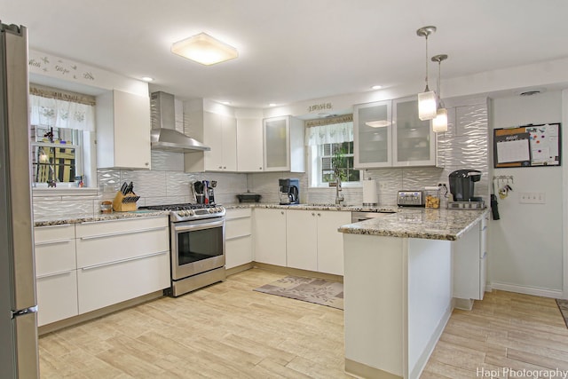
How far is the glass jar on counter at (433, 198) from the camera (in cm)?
356.5
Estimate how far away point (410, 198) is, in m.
3.693
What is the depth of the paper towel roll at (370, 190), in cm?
407.8
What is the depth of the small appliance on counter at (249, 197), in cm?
496.5
